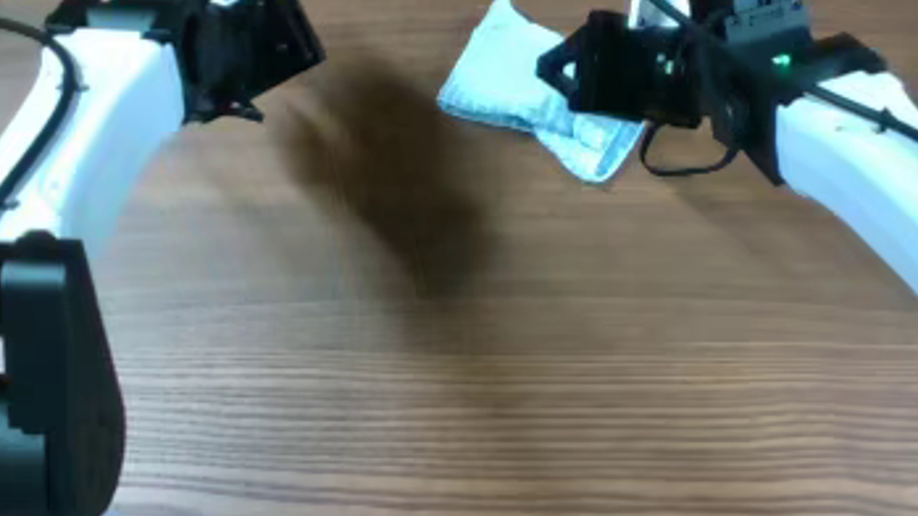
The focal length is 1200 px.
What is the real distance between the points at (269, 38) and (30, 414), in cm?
39.8
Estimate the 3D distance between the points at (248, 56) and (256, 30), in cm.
2.7
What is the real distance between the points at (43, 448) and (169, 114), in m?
0.211
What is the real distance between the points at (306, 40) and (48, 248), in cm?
37.4
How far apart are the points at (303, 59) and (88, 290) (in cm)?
35.9
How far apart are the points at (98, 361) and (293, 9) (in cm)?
39.2
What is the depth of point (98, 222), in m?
0.549
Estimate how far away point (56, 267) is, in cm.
46.8
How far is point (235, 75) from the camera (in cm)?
77.7
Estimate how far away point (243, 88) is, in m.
0.821
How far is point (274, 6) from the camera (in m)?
0.809
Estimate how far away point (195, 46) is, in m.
0.650
